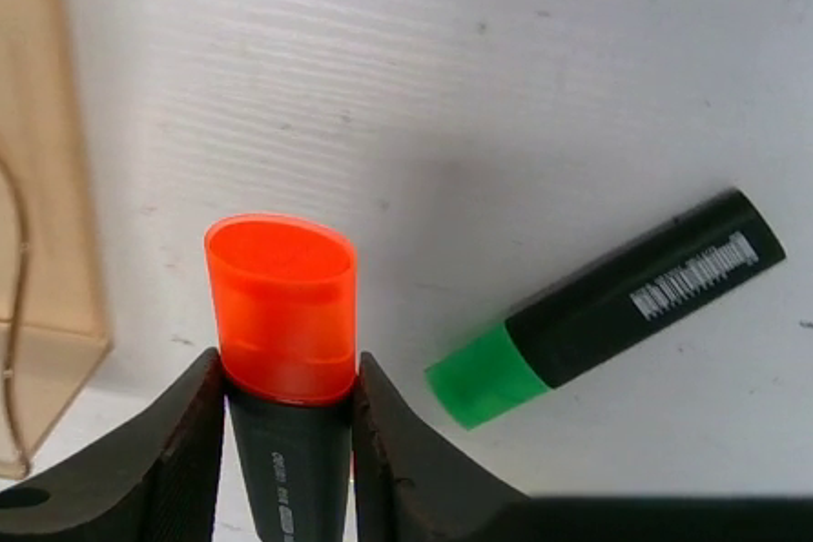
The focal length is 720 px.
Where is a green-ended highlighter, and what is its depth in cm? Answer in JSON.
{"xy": [711, 249], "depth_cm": 18.9}
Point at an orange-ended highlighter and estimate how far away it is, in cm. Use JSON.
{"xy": [281, 274], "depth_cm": 11.9}
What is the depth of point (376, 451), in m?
0.094
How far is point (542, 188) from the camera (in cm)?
20.3
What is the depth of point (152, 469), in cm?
8.6
